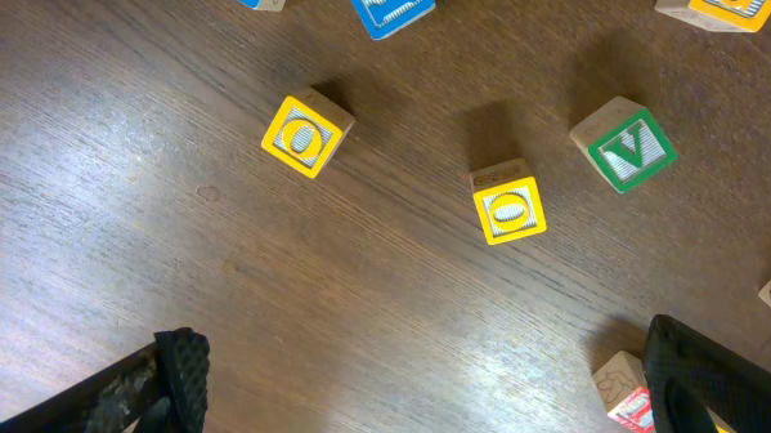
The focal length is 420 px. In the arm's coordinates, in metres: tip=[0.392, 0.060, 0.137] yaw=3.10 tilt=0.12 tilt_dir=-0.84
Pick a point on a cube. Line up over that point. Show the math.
Cube: at (505, 186)
Where the gripper would land: (432, 167)
Error right in the image ≈ 0.036 m
Error up in the image ≈ 0.001 m
Image right, in the arm's axes = (cos(yaw), sin(yaw)) = (cos(3.10), sin(3.10)) = (-0.999, 0.042)
Image up, in the arm's axes = (-sin(yaw), cos(yaw)) = (-0.042, -0.999)
Move = error right · image right + error up · image up = 0.036 · (-0.999, 0.042) + 0.001 · (-0.042, -0.999) = (-0.036, 0.001) m
New position = tip + move = (0.392, 0.060) + (-0.036, 0.001) = (0.356, 0.061) m
Distance to move = √((-0.036)² + 0.001²) = 0.036 m
Lined up already (within 0.02 m)? 0.036 ≥ 0.02, so no
